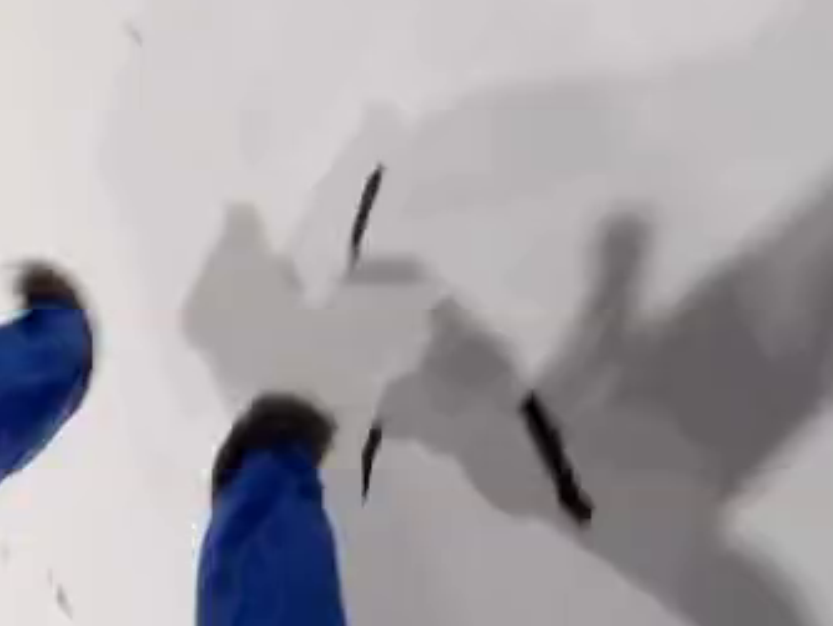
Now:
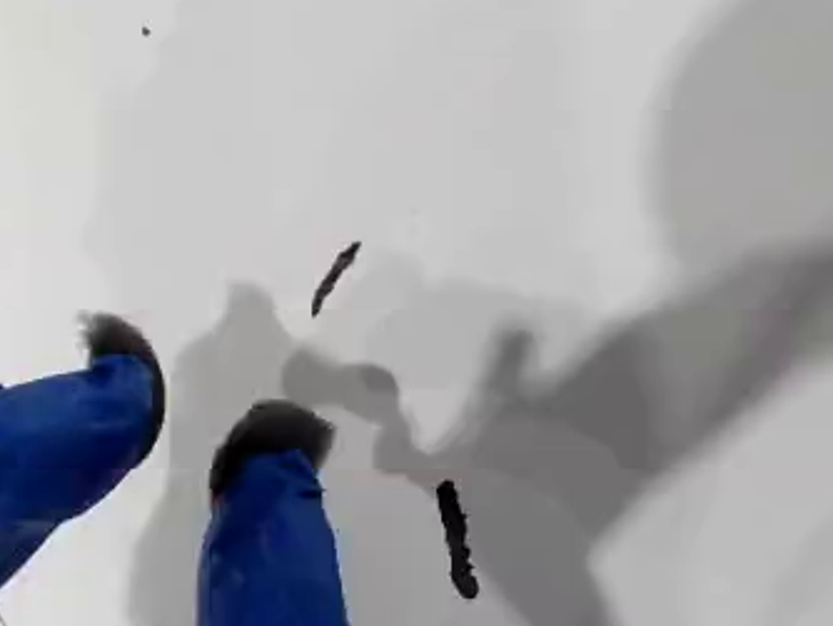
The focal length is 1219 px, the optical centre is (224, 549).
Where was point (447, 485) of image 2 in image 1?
[533, 401]
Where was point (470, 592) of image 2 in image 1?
[583, 511]
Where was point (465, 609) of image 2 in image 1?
[577, 530]
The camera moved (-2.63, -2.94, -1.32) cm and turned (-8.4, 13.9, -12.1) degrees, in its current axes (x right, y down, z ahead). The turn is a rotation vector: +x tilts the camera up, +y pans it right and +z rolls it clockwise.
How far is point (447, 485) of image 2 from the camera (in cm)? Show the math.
Match in image 1: (533, 401)
Lens distortion: small
Corrected for the turn = (533, 401) rotated by (8.4, -13.9, 12.1) degrees = (279, 261)
Disparity in y = 261 − 485 = -224 px
Pixels from centre = 261 − 549 = -288 px
Depth = (focal length × move down − pixels from centre × move ahead) ÷ disparity = (1219 × (-2.94) − (-288) × (-1.32)) ÷ (-224) = (-3583.86 − 380.16) ÷ (-224) = -3964.02 ÷ (-224) = 17.7 cm
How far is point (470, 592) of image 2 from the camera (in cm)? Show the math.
Match in image 1: (583, 511)
Lens distortion: small
Corrected for the turn = (583, 511) rotated by (8.4, -13.9, 12.1) degrees = (300, 380)
Disparity in y = 380 − 592 = -212 px
Pixels from centre = 380 − 549 = -169 px
Depth = (focal length × move down − pixels from centre × move ahead) ÷ disparity = (1219 × (-2.94) − (-169) × (-1.32)) ÷ (-212) = (-3583.86 − 223.08) ÷ (-212) = -3806.94 ÷ (-212) = 18.0 cm
